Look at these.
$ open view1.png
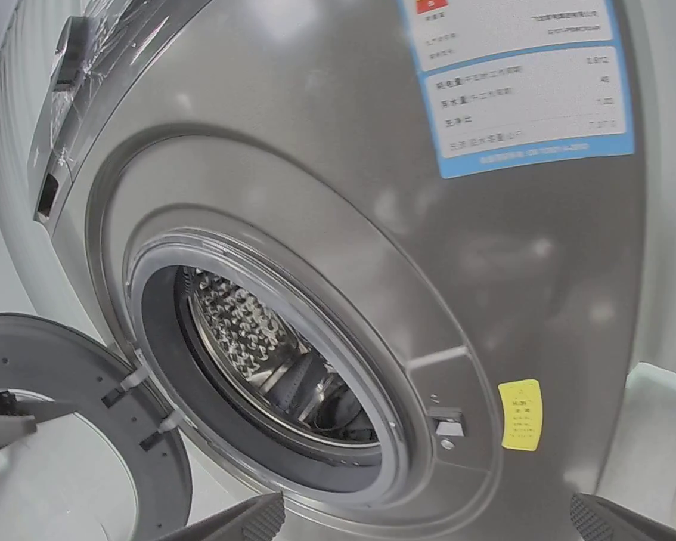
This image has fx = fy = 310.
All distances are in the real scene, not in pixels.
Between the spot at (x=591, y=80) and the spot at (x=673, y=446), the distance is 77 cm.
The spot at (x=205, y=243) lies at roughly 20 cm from the camera.
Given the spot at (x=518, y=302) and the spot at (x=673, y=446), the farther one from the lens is the spot at (x=673, y=446).
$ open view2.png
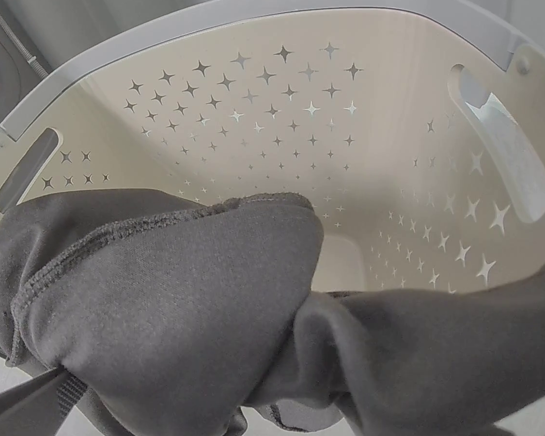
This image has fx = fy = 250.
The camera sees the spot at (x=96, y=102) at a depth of 24 cm.
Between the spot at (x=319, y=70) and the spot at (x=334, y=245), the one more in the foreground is the spot at (x=319, y=70).
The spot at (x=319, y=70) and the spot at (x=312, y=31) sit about 4 cm from each other.
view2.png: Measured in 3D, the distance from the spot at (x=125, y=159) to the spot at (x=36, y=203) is 25 cm.
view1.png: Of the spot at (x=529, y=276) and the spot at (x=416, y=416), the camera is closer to the spot at (x=529, y=276).
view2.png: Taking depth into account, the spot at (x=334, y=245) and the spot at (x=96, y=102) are 40 cm apart.
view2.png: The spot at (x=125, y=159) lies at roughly 29 cm from the camera.
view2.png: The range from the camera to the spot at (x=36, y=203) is 7 cm.
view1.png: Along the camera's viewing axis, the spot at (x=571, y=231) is 9 cm out.
